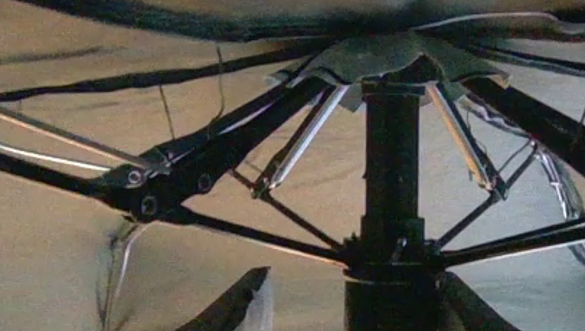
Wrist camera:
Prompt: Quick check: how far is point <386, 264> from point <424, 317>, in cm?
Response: 1.5 centimetres

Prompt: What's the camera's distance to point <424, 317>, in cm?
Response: 14.1 centimetres

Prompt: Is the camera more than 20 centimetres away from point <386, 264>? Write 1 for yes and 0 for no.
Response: 0

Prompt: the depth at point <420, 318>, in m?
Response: 0.141 metres

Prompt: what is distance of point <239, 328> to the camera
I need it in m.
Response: 0.106 metres

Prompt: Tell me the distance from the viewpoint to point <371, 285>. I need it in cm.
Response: 14.3 centimetres

